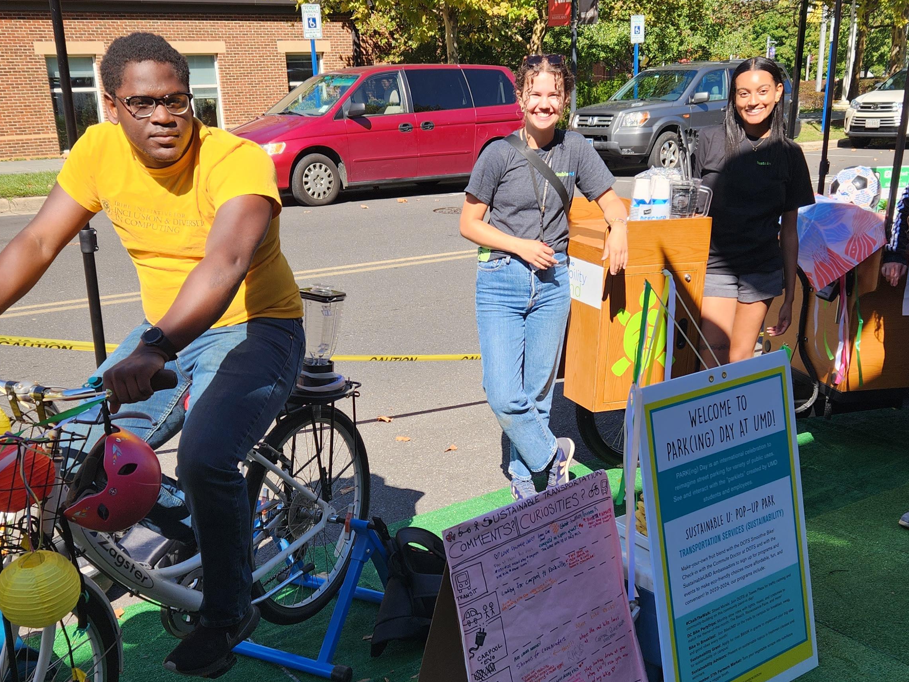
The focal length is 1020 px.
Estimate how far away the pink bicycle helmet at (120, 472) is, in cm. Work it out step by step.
Endpoints: (134, 434), (90, 530)
Actual size ≈ 28.2 cm
Size in pixels = √((134 - 90)² + (530 - 434)²) = 106 px
Depth = focal length × actual size / size in pixels = 1020 × 28.2 / 106 = 271.4 cm
